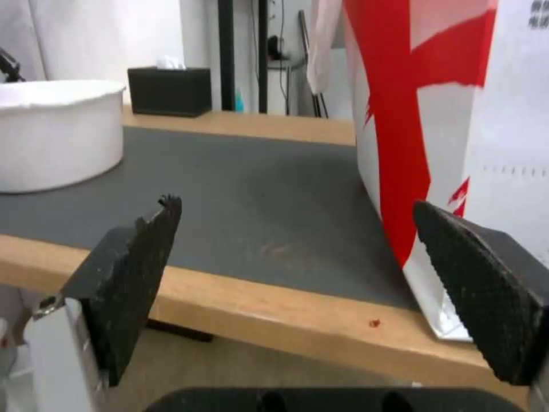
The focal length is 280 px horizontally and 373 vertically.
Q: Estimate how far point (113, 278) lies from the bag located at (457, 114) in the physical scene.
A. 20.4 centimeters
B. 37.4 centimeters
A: A.
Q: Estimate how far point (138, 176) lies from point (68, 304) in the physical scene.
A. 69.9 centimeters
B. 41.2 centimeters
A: B.
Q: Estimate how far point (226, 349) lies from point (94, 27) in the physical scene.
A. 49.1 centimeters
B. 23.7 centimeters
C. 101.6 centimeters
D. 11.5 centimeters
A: C.
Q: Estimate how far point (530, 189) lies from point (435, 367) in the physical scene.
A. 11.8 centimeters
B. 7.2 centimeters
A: A.
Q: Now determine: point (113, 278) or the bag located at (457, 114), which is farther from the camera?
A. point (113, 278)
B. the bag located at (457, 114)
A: B.
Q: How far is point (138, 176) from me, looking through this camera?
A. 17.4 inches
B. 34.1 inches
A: A.
